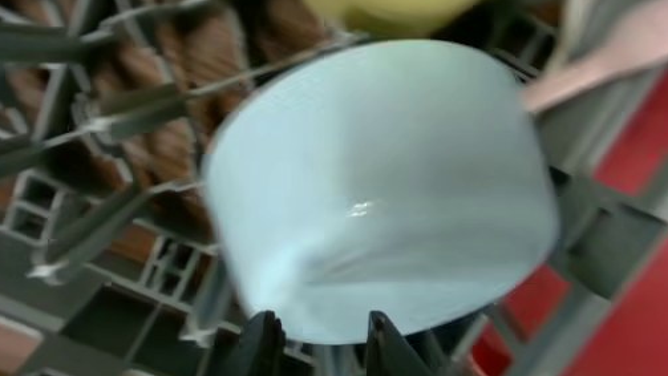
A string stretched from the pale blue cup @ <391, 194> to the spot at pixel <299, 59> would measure 10.4 cm.
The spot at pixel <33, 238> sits 21.1 cm from the camera.
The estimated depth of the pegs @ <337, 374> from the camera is 15.2 cm.
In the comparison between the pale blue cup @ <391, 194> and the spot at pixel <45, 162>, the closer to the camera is the pale blue cup @ <391, 194>.
